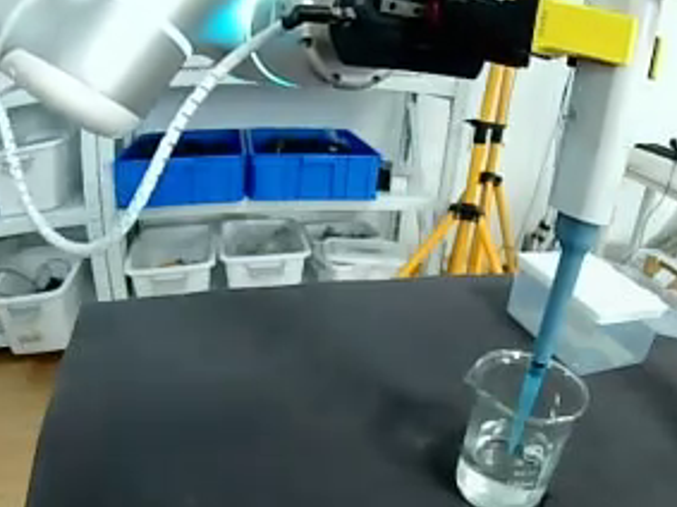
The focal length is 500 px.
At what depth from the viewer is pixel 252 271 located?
1.701 metres

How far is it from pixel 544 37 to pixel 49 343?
1.729 meters

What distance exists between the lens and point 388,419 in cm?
33.8

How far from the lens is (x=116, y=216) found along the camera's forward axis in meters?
1.536

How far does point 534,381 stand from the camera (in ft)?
0.814

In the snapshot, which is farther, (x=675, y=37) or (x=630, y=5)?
(x=675, y=37)

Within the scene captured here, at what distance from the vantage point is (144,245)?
5.980 feet

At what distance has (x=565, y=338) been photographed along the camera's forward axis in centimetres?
41.5

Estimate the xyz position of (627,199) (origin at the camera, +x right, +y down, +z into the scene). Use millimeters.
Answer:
(1689, -395, 2659)

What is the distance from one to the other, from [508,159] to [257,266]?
140.5cm

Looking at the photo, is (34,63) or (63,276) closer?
(34,63)

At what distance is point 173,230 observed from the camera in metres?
1.914

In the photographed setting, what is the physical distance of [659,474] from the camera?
0.283 meters

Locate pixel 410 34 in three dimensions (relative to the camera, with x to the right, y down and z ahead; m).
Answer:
(0.033, -0.118, 0.250)

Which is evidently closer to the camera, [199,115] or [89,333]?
[89,333]

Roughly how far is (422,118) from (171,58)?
1.957 metres

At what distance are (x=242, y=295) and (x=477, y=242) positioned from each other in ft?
4.755
